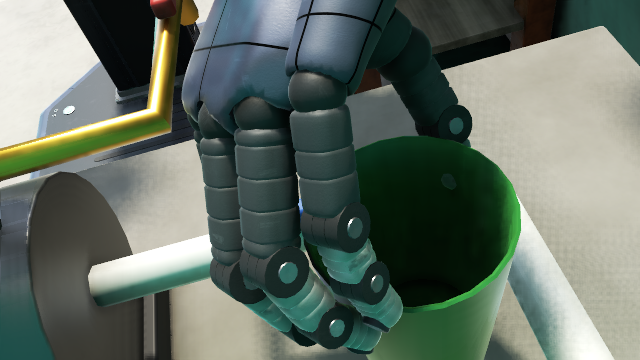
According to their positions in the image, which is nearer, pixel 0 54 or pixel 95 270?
pixel 95 270

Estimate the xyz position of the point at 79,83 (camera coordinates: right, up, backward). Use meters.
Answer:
(-0.457, 0.183, -1.109)

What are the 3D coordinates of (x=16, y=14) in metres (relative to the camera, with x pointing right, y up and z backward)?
(-0.945, 0.516, -1.817)

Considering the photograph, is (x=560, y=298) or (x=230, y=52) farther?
(x=560, y=298)

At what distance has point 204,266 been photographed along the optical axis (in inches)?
14.31

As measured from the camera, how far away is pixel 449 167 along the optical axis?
0.237 metres

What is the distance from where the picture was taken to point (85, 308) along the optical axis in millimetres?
351

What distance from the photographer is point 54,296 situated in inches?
12.56

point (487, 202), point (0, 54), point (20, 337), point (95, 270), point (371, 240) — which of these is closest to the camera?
point (487, 202)

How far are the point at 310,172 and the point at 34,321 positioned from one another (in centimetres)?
22.0

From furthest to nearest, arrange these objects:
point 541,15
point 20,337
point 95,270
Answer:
point 541,15, point 95,270, point 20,337

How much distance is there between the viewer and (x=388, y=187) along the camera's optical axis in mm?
252

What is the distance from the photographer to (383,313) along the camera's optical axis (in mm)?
171

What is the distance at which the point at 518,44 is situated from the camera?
111.9cm

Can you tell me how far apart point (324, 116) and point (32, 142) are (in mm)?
192

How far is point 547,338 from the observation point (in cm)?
26.8

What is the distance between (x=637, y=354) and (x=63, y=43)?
1.668 metres

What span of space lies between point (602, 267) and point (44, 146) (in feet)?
1.241

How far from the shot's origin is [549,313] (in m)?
0.271

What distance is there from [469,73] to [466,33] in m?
0.533

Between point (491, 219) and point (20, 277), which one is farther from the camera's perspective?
point (20, 277)

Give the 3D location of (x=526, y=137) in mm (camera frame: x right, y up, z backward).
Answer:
(182, 37, -514)

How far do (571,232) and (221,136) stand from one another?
1.179ft
